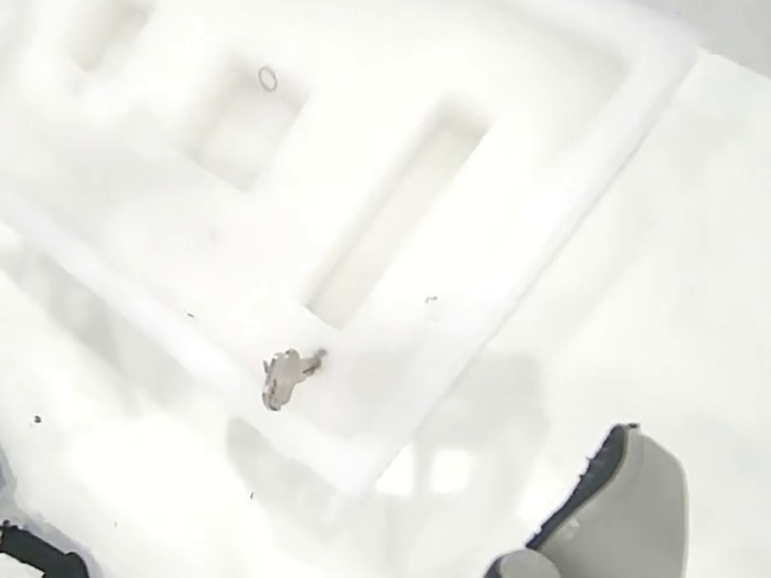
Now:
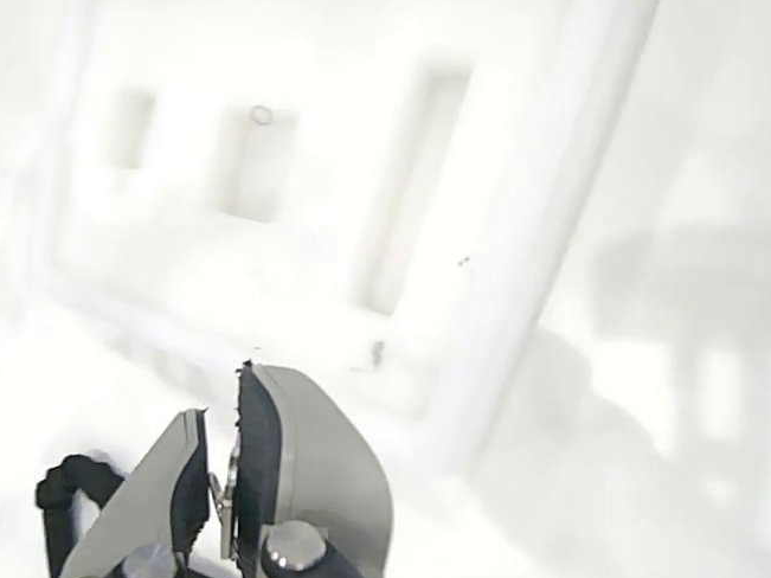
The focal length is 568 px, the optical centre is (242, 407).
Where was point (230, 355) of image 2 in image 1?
[155, 314]
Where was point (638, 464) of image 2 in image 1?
[517, 524]
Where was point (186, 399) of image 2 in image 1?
[70, 346]
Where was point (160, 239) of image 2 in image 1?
[107, 163]
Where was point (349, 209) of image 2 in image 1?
[334, 208]
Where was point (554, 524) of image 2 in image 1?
[430, 561]
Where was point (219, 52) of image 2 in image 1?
out of view
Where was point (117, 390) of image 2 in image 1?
out of view
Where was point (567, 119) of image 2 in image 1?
[565, 203]
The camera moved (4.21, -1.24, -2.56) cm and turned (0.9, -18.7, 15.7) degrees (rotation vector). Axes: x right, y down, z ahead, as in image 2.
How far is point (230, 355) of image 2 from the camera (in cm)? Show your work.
Match in image 1: (155, 314)
Lens distortion: small
Corrected for the turn = (155, 314) rotated by (-0.9, 18.7, -15.7) degrees = (319, 325)
Shift in x = 319 - 230 = 89 px
Pixels from centre = 319 - 242 = 77 px
Depth = (focal length * move right - pixels from centre * move ahead) / shift = (568 * 4.21 - 77 * (-2.56)) / 89 = (2391.28 - (-197.12)) / 89 = 2588.4 / 89 = 29.1 cm
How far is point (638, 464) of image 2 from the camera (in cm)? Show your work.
Match in image 1: (517, 524)
Lens distortion: too large to triangulate
Depth by eye: about 20.9 cm
